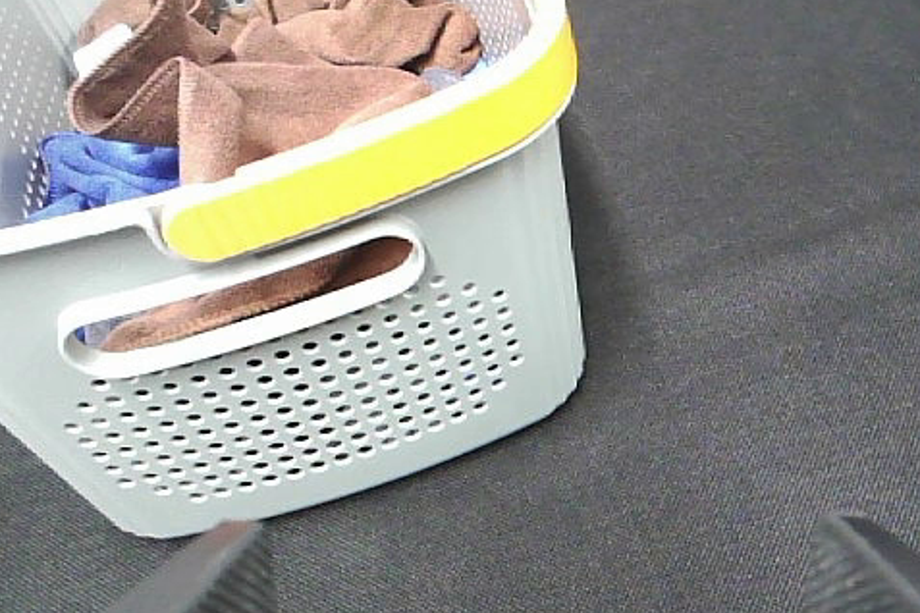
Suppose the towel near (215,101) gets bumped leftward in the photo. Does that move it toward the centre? no
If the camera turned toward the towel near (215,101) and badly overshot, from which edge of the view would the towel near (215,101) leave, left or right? right
